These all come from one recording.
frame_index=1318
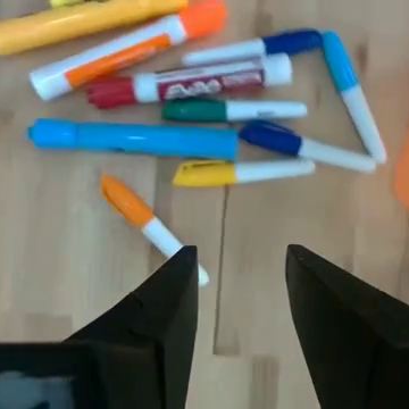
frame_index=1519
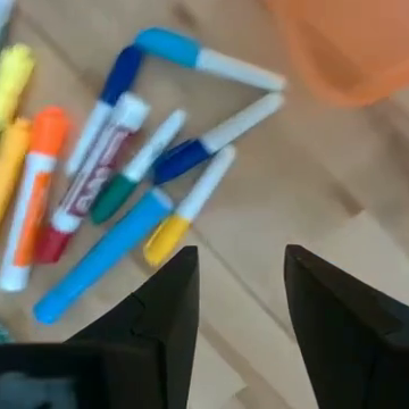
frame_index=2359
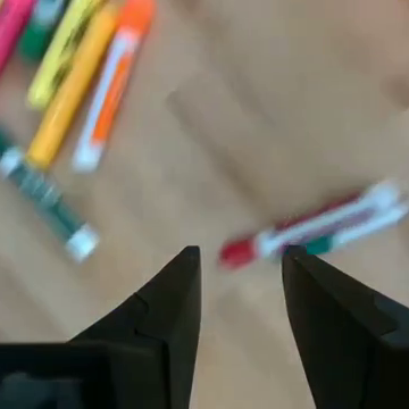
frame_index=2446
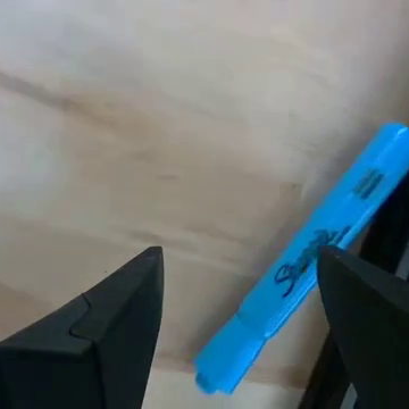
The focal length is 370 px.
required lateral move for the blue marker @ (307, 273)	Right.
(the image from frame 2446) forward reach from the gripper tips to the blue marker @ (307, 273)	1.7 centimeters.
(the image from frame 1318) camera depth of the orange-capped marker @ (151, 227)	21.9 centimeters.
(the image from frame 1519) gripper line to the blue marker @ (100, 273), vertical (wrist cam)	6.7 centimeters down.
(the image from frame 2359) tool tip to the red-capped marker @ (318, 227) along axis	13.8 centimeters.
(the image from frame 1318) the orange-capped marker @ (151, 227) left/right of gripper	Left.
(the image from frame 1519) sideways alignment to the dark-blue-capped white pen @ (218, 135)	0.8 centimeters to the left.
